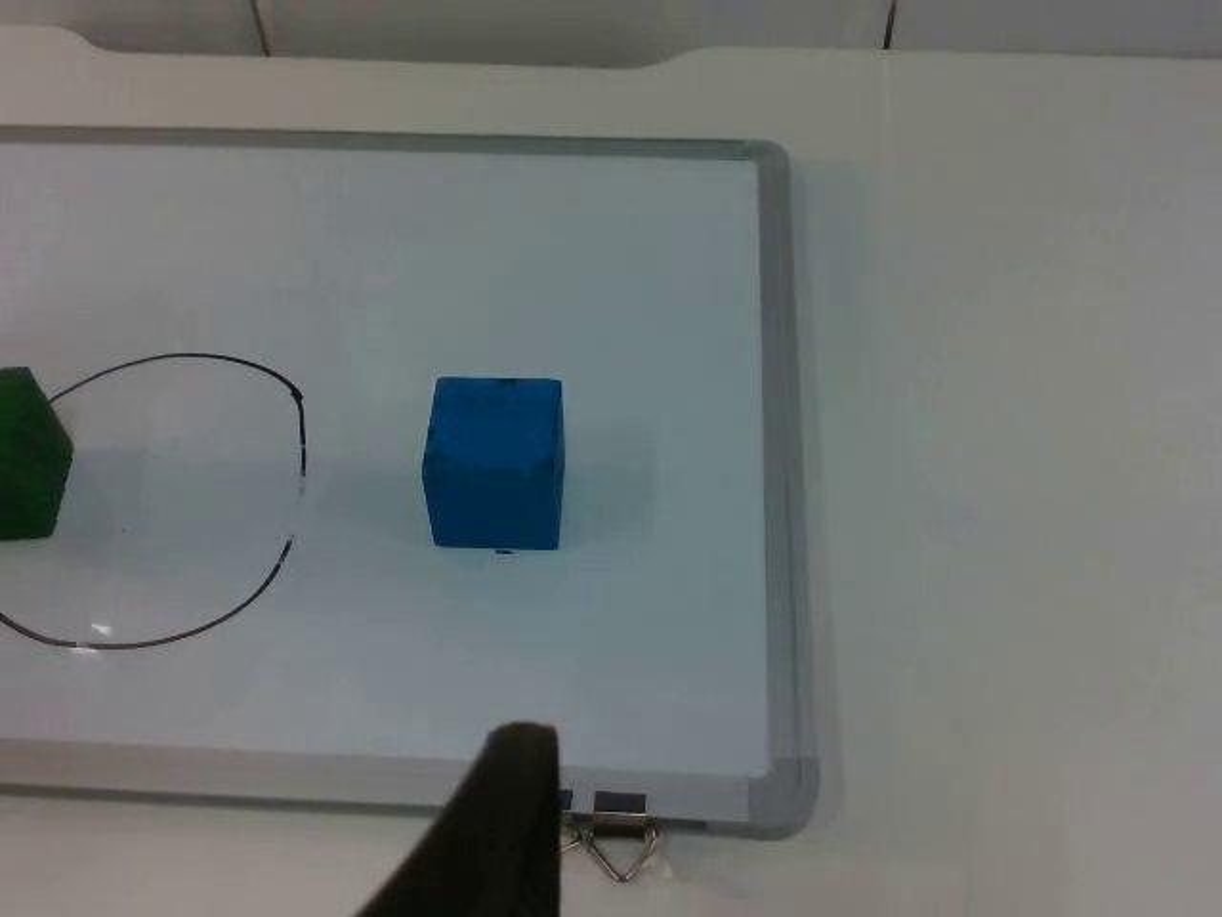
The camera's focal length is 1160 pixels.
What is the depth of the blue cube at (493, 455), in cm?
46.3
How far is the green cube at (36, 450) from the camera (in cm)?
46.7
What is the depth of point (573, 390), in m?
0.52
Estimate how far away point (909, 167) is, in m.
0.63
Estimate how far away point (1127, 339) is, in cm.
53.9
